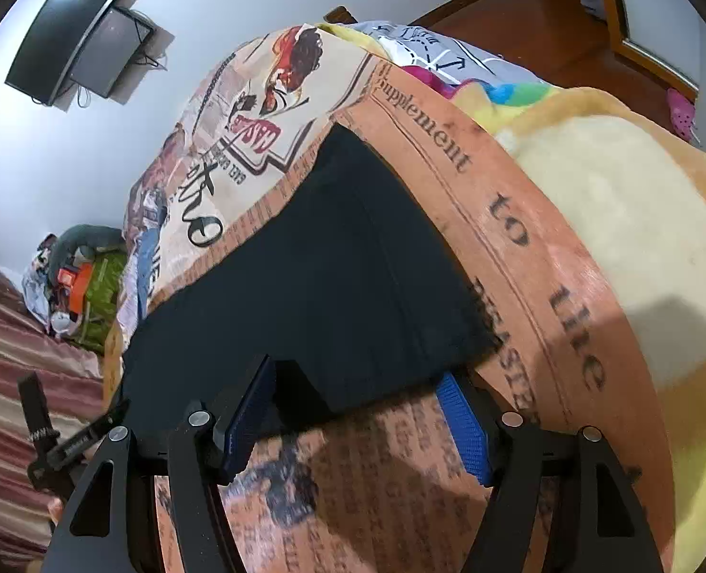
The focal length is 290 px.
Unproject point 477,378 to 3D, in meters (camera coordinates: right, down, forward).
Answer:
(0.047, 0.035, 0.101)

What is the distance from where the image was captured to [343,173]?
6.91 inches

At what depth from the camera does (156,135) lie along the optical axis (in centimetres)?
109.0

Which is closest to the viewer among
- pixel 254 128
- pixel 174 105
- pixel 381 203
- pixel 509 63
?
pixel 381 203

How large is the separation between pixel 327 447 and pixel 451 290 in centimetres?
8.4

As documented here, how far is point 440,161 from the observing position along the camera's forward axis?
0.130 metres

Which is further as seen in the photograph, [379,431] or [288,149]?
[288,149]

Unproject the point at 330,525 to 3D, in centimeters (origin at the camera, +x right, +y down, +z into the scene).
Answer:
(-0.9, 9.8, 9.1)

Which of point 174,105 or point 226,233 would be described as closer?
point 226,233

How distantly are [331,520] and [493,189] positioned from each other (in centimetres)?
15.1

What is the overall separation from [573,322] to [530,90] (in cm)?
15.3

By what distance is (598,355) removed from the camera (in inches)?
2.56

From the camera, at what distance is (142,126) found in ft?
3.345

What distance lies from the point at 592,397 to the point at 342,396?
0.096 meters

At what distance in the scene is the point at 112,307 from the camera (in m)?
1.230

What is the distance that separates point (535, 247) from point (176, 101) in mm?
1568

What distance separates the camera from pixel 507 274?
98 millimetres

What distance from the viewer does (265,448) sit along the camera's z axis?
11.7cm

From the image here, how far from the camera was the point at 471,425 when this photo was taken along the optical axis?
0.243 feet

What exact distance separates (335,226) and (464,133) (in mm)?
84

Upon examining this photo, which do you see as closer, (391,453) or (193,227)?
(391,453)

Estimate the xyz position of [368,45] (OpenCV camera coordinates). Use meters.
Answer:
(0.017, -0.264, 0.242)

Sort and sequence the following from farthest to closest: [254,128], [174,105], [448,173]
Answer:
[174,105] > [254,128] > [448,173]
